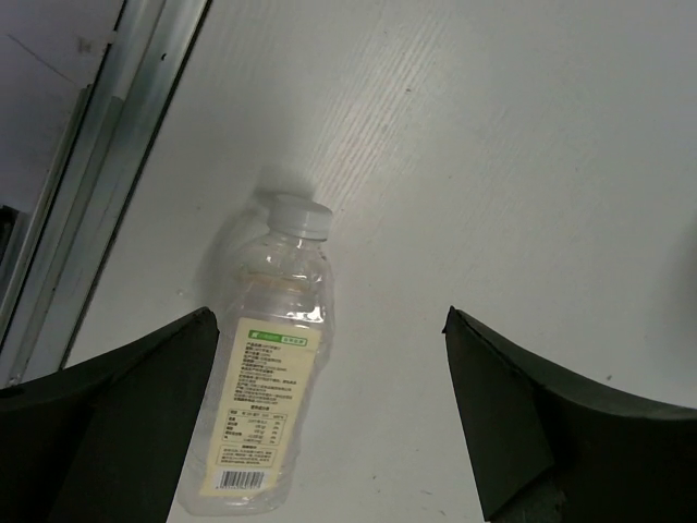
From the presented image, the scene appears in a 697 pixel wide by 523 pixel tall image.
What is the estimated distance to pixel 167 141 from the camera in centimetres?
27.7

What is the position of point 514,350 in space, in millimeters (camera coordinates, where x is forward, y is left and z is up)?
(103, -40, -20)

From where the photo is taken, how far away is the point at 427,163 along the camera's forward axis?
31.8 centimetres

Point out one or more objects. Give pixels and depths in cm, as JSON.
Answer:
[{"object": "bottle", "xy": [261, 403], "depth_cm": 26.8}]

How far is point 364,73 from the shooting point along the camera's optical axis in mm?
285

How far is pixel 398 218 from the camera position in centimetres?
33.0

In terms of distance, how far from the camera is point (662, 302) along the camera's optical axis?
1.374 ft

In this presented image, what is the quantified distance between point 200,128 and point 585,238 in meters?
0.33

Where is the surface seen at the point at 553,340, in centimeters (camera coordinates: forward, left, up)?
(40.9, -19.8, -7.0)

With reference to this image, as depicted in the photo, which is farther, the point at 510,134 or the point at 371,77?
the point at 510,134

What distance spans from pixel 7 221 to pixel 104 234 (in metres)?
0.06

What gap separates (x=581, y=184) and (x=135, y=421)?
0.37 meters

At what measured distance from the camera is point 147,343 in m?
0.10

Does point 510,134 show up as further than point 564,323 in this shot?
No

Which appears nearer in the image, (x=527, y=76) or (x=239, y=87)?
(x=239, y=87)

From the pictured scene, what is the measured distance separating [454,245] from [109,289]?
0.27 metres

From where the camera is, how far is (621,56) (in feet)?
1.03

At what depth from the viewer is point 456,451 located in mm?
443
